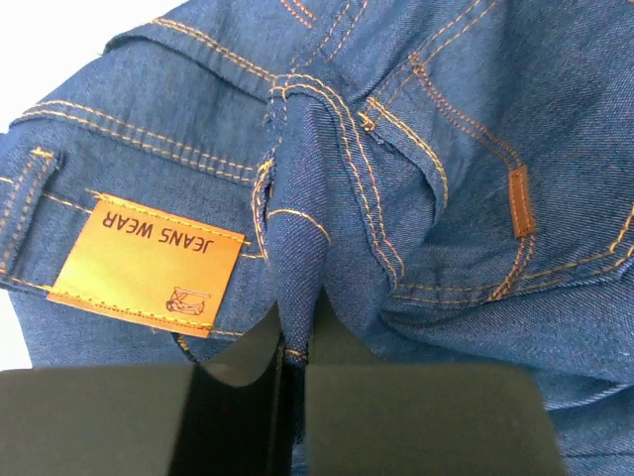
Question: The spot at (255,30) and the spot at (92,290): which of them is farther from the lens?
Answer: spot at (255,30)

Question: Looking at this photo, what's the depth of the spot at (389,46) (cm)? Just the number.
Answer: 17.2

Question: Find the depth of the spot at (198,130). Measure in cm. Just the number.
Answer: 19.1

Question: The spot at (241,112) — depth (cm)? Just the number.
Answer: 19.7

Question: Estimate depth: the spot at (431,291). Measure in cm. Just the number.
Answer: 16.5

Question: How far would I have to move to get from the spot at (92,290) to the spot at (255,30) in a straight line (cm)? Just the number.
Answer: 14.7

